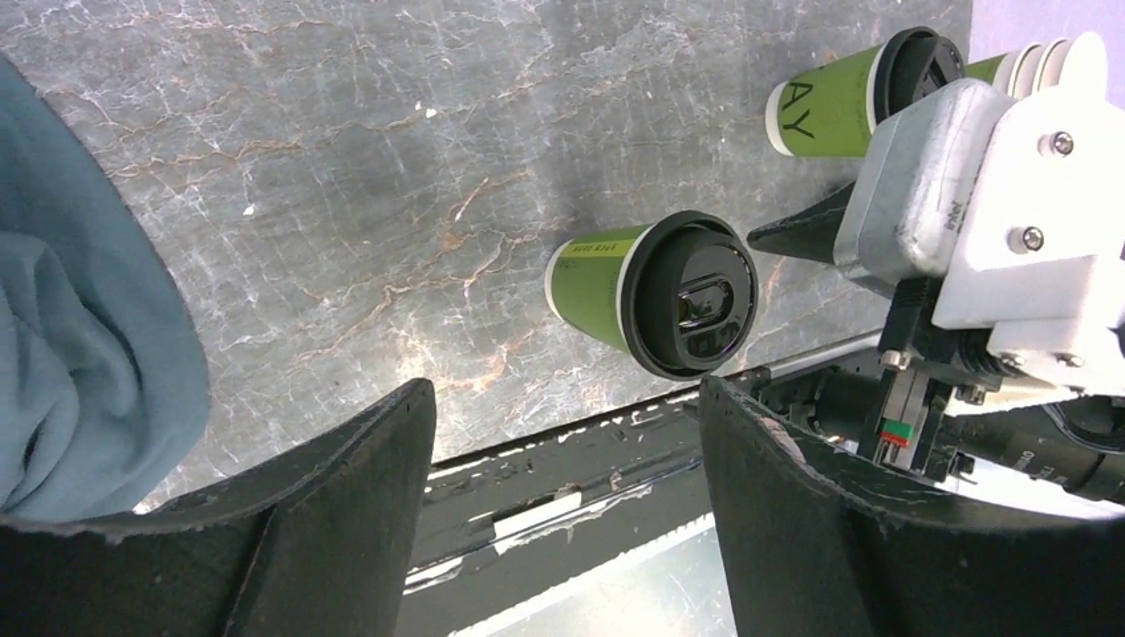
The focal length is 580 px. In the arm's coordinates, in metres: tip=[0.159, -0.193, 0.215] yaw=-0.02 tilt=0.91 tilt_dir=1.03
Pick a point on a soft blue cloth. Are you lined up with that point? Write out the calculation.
Soft blue cloth: pixel (80, 345)
Where the gripper would land if lowered straight down: (368, 314)
Error right in the picture ≈ -0.121 m
Error up in the picture ≈ 0.001 m
Picture right, in the arm's axes = (cos(yaw), sin(yaw)) = (cos(-0.02), sin(-0.02)) = (1.000, -0.020)
Picture up, in the arm's axes = (-sin(yaw), cos(yaw)) = (0.020, 1.000)
Move = error right * picture right + error up * picture up = -0.121 * (1.000, -0.020) + 0.001 * (0.020, 1.000) = (-0.121, 0.003) m
New position = tip + move = (0.159, -0.193) + (-0.121, 0.003) = (0.038, -0.190) m
Distance to move = sqrt((-0.121)^2 + 0.003^2) = 0.121 m
Lined up (within 0.02 m)? 0.121 >= 0.02, so no
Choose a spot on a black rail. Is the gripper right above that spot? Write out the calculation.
Black rail: pixel (557, 465)
Where the gripper would land if lowered straight down: (368, 314)
Error right in the picture ≈ 0.126 m
Error up in the picture ≈ -0.116 m
Picture right, in the arm's axes = (cos(yaw), sin(yaw)) = (cos(-0.02), sin(-0.02)) = (1.000, -0.020)
Picture up, in the arm's axes = (-sin(yaw), cos(yaw)) = (0.020, 1.000)
Move = error right * picture right + error up * picture up = 0.126 * (1.000, -0.020) + (-0.116) * (0.020, 1.000) = (0.124, -0.119) m
New position = tip + move = (0.159, -0.193) + (0.124, -0.119) = (0.283, -0.312) m
Distance to move = sqrt(0.124^2 + (-0.119)^2) = 0.172 m
Lined up (within 0.02 m)? 0.172 >= 0.02, so no
